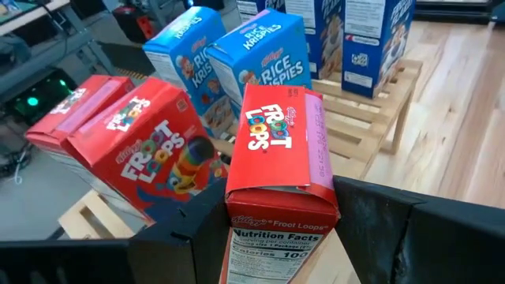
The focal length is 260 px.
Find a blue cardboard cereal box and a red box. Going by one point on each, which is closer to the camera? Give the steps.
Blue cardboard cereal box: at (377, 19), depth ≈ 22.7 cm
Red box: at (144, 146), depth ≈ 16.3 cm
Comparison: 16.3 < 22.7
Closer: red box
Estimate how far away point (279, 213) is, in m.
0.09
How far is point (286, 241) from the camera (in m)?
0.11
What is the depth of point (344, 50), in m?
0.27
